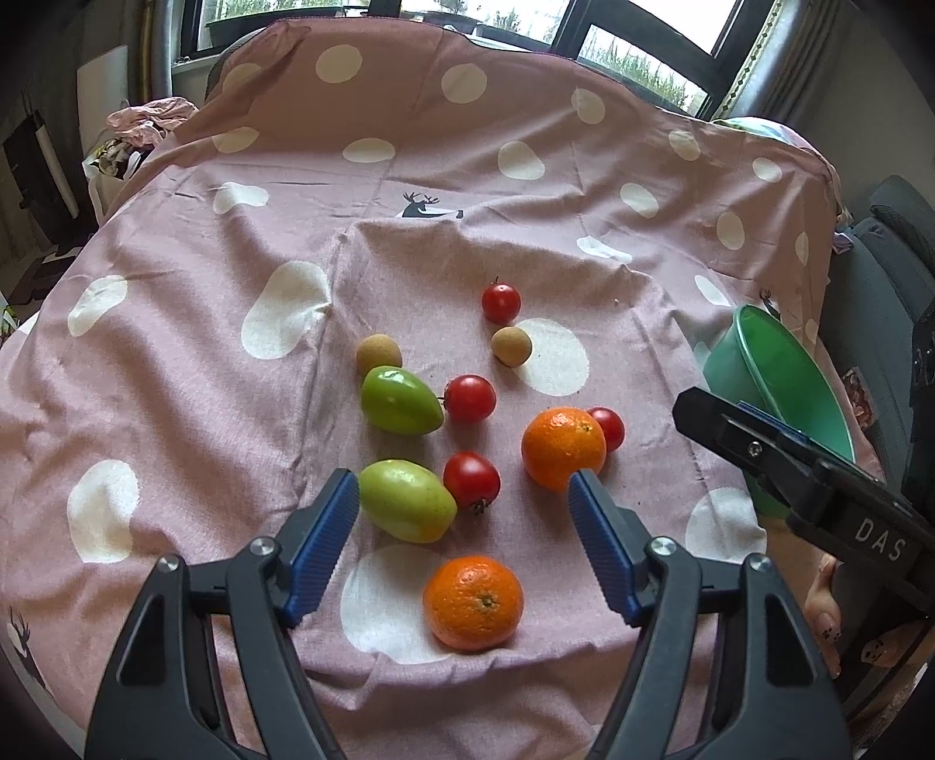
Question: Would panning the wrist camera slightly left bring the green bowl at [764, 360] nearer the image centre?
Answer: no

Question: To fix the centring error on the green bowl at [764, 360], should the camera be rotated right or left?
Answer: right

